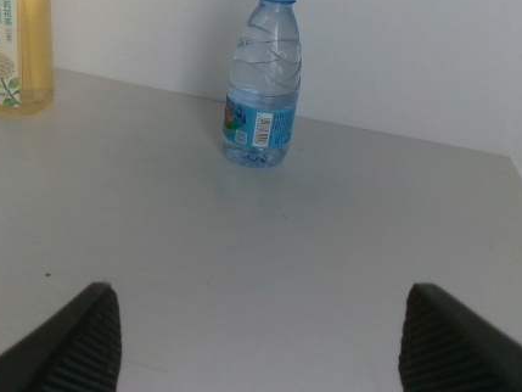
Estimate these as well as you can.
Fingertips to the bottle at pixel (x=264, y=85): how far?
Looks like 38.1cm.
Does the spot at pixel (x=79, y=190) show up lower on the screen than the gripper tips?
No.
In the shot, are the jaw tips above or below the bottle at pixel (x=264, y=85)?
In the shot, the jaw tips are below the bottle at pixel (x=264, y=85).
